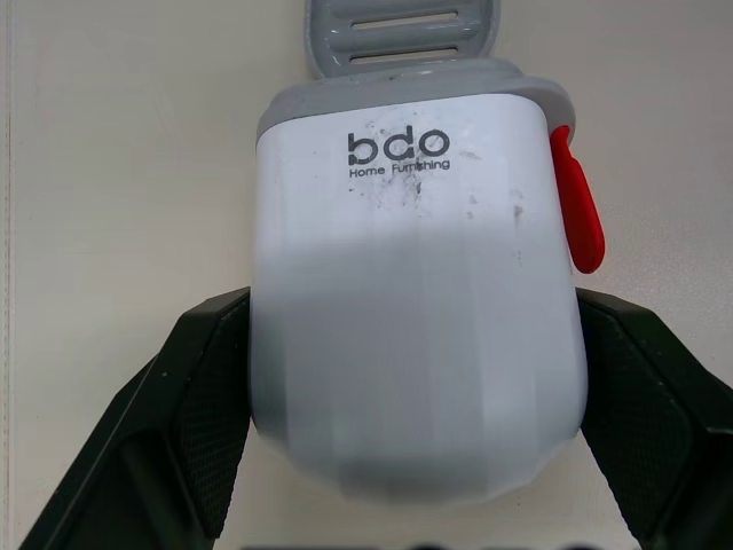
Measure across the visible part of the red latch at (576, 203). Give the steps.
Actual span ≈ 3.2 cm
Opposite edges: (558, 128), (594, 271)
Span in pixels = √((594 − 558)² + (271 − 128)²) = 147 px
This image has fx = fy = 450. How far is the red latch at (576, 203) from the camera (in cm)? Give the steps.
Distance from the camera = focal length × actual span / span in pixels = 450 × 3.2 / 147 = 9.8 cm
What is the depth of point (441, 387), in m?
0.071
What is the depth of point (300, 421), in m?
0.074
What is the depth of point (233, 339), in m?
0.080
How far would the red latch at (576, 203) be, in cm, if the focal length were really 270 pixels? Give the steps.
Distance from the camera = focal length × actual span / span in pixels = 270 × 3.2 / 147 = 5.9 cm
